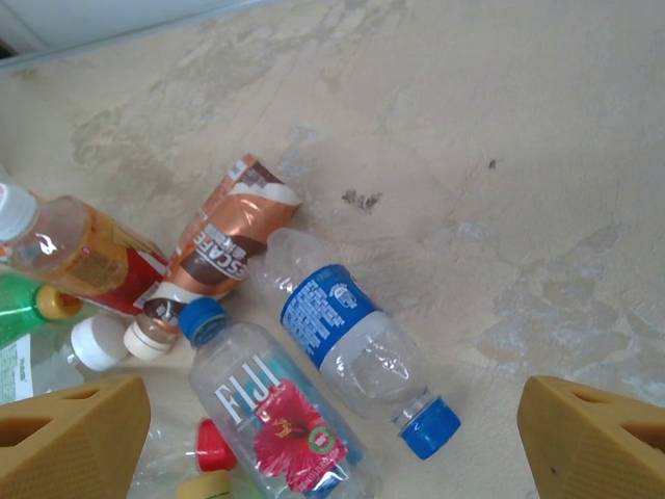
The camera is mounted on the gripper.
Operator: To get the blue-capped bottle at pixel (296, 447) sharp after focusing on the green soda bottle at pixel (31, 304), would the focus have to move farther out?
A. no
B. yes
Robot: A
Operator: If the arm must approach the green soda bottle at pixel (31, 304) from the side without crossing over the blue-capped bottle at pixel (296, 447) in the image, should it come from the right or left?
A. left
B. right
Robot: A
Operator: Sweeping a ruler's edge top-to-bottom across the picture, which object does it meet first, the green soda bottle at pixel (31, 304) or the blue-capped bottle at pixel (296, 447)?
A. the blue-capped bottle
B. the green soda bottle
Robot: B
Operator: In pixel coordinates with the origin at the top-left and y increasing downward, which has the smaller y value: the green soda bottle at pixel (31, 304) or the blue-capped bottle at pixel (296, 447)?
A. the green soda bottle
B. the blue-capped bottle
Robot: A
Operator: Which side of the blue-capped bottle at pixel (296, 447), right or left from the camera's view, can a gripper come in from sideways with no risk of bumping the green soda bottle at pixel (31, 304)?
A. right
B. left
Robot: A
